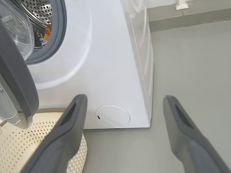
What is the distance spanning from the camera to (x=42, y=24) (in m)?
0.70

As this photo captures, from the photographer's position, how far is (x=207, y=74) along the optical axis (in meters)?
0.72

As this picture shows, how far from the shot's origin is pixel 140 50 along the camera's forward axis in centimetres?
50.5

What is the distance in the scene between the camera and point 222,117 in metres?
0.56

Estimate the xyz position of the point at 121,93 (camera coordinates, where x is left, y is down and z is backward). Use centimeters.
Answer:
(-1.6, 1.9, -50.5)

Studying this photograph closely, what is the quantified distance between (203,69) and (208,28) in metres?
0.38

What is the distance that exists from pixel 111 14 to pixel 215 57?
601 mm

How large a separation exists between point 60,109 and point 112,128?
0.550ft

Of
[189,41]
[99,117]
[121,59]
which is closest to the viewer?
[121,59]

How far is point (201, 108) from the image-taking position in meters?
0.61

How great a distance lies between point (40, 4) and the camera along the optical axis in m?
0.71

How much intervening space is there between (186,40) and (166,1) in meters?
0.31

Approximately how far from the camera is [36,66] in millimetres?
521

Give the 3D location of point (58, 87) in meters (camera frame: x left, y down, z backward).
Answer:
(0.155, 0.002, -0.532)

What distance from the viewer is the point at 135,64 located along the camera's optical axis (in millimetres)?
438

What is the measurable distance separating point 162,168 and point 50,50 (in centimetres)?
40.4

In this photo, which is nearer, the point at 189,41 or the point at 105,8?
the point at 105,8

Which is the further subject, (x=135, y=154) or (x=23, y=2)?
(x=23, y=2)

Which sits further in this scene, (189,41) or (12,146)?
(189,41)

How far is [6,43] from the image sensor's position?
22.4cm

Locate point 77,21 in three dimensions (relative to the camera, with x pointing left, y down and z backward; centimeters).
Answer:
(8.4, -14.2, -41.3)

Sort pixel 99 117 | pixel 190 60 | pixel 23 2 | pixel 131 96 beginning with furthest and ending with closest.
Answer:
pixel 190 60 → pixel 23 2 → pixel 99 117 → pixel 131 96

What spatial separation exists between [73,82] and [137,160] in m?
0.27
